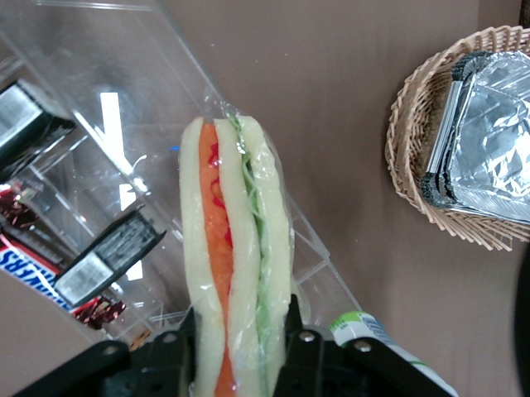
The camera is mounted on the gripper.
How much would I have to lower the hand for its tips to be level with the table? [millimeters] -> To bring its tips level with the table, the hand must descend 214 mm.
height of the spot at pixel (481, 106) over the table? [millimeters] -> Measured up from the table, the spot at pixel (481, 106) is at 62 mm.
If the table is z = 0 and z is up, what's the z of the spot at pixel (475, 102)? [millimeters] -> The spot at pixel (475, 102) is 65 mm above the table.
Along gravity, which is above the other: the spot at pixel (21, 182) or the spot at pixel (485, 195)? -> Of the spot at pixel (21, 182) and the spot at pixel (485, 195), the spot at pixel (485, 195) is higher.
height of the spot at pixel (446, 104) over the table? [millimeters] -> Measured up from the table, the spot at pixel (446, 104) is at 64 mm.
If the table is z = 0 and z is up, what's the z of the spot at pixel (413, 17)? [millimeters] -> The spot at pixel (413, 17) is 0 mm above the table.
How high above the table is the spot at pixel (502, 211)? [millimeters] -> Relative to the table, the height of the spot at pixel (502, 211) is 70 mm.
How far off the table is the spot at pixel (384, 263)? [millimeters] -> Measured up from the table, the spot at pixel (384, 263) is at 0 mm.
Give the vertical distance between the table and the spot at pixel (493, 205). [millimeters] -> The spot at pixel (493, 205) is 71 mm above the table.
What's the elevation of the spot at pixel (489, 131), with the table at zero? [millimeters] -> The spot at pixel (489, 131) is 56 mm above the table.
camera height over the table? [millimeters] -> The lens's height over the table is 353 mm.
